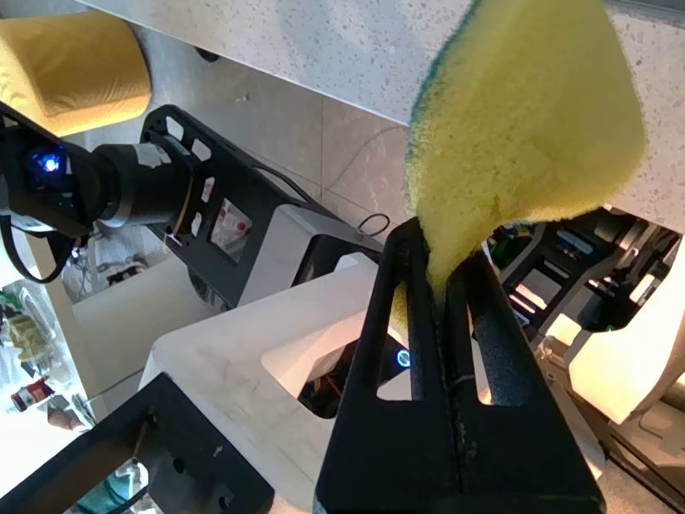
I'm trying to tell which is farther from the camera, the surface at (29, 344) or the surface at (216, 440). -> the surface at (29, 344)
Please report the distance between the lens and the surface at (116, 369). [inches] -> 63.3in
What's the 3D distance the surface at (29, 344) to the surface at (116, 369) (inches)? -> 9.2in
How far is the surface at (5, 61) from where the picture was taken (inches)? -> 74.1in
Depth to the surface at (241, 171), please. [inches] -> 22.5in
